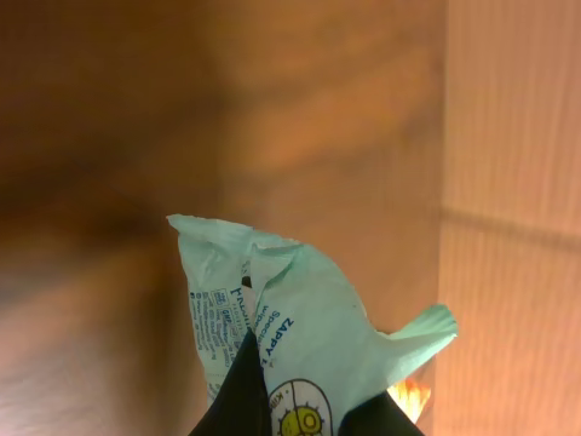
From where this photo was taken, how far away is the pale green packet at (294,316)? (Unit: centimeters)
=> 7.2 centimeters
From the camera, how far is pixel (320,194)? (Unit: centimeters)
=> 18.9 centimeters
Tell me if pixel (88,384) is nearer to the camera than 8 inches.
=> Yes
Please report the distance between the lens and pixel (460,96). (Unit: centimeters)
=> 23.4 centimeters
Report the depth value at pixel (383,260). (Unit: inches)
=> 9.8 inches
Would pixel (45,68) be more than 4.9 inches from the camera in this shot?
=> No
